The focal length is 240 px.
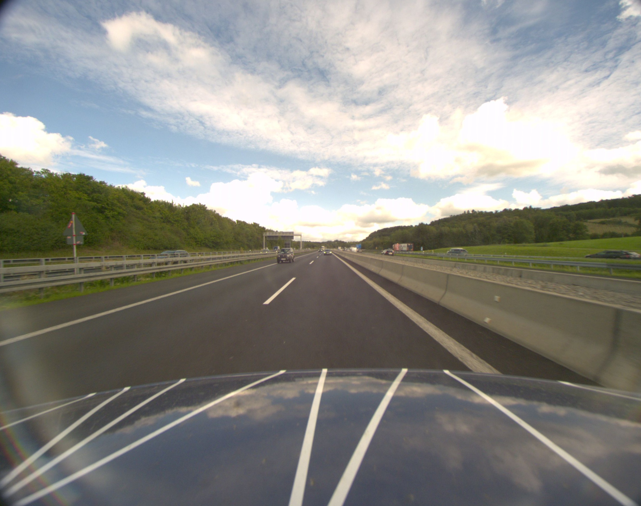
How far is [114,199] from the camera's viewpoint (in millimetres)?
40506

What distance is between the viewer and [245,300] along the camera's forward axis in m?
7.98

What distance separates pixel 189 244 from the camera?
5232cm

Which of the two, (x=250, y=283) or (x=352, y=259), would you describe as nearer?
(x=250, y=283)

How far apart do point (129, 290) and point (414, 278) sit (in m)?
12.0

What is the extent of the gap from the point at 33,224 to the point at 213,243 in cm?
3822

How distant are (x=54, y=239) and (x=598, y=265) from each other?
4978 cm

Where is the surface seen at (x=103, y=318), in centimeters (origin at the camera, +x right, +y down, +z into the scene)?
(-558, 167, 621)

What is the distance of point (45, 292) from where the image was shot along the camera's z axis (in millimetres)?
8645

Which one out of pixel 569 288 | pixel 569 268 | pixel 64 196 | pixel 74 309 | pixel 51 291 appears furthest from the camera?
pixel 64 196

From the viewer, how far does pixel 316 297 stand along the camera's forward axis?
8.06 meters

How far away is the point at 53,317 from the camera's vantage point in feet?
21.6

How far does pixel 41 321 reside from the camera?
20.1 feet

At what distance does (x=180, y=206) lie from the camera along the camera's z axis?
63.1m

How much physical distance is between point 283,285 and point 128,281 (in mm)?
8141

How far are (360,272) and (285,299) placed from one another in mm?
8498

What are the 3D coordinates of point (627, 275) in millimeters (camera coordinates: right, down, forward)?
(18460, 1369, 13841)

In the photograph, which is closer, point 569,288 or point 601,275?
point 569,288

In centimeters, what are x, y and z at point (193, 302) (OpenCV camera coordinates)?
(-413, 161, 777)

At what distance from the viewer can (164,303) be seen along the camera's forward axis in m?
7.82

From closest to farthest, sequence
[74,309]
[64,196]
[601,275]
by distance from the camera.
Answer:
[74,309]
[601,275]
[64,196]

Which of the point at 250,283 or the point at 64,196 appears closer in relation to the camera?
the point at 250,283

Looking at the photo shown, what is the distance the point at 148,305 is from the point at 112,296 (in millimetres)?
3289
